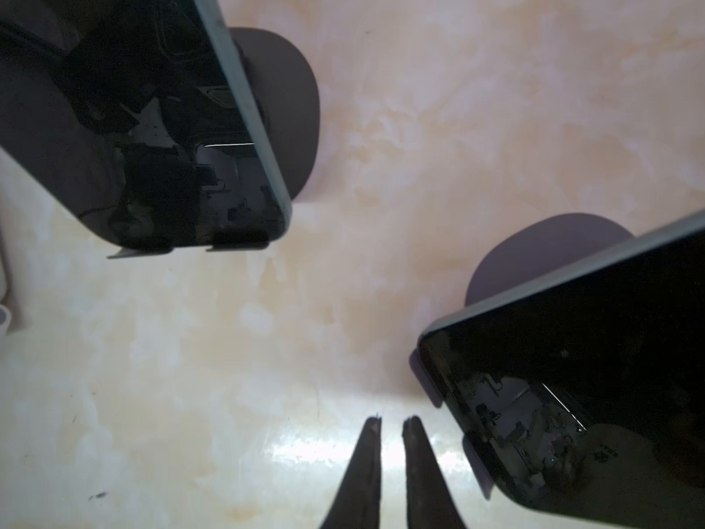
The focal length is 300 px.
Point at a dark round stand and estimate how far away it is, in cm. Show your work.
Pixel: (280, 74)
Opposite edges: (264, 30), (312, 167)
Span in pixels = √((312 - 264)² + (167 - 30)²) = 145 px
Actual span ≈ 6.3 cm
Distance from the camera = focal length × actual span / span in pixels = 300 × 6.3 / 145 = 13.0 cm
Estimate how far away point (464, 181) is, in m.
0.13
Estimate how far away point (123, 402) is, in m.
0.14
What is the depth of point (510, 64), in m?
0.13
